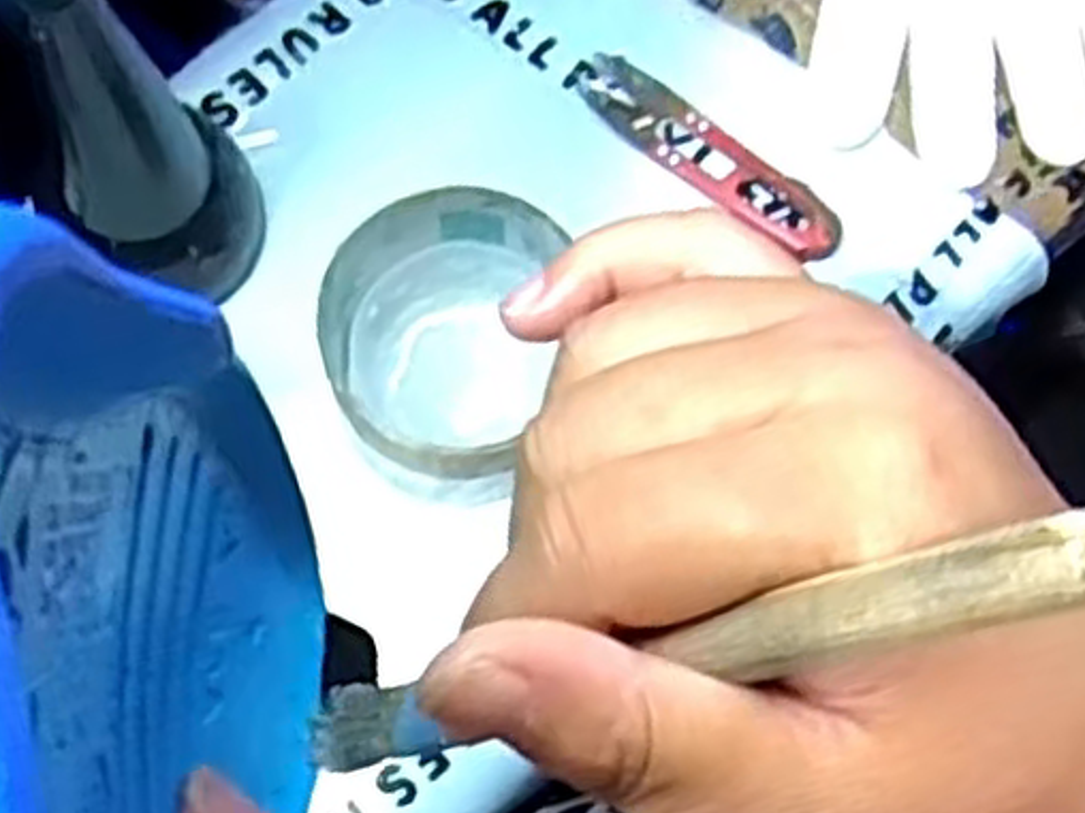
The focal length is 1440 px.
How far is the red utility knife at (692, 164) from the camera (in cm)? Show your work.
Edge pixels: (575, 65), (835, 249)
True size parallel to the image plane ~ 10.8 cm
Size in pixels = sqrt((835 - 575)**2 + (249 - 65)**2) = 319 px
Distance = focal length * true size / size in pixels = 1440 * 10.8 / 319 = 48.8 cm
